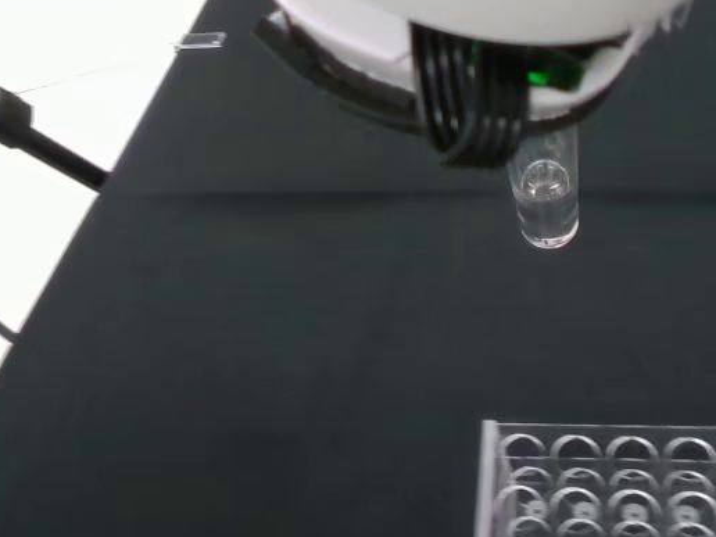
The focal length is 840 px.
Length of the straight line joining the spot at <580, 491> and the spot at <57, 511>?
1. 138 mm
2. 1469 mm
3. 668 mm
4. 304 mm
4.
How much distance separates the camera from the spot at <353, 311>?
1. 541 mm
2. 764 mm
1.
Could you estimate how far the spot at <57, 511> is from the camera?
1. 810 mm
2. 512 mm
2.
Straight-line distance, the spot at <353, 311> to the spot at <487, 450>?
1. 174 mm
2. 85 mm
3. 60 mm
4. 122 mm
1.
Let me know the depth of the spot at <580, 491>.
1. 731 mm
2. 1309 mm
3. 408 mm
3.
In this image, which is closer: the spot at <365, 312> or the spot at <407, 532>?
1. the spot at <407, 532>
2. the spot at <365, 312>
1.
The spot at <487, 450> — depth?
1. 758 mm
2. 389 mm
2.
